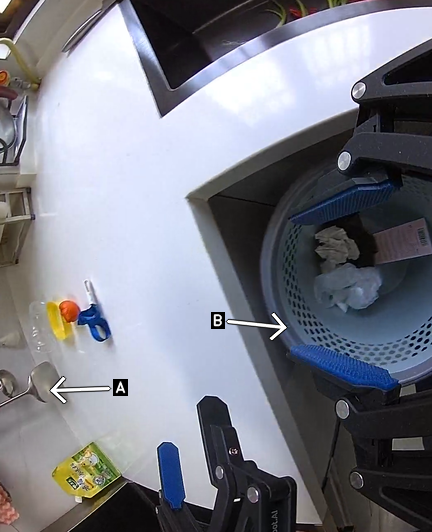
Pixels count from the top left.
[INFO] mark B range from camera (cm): 27
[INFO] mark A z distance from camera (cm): 46
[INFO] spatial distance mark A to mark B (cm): 57
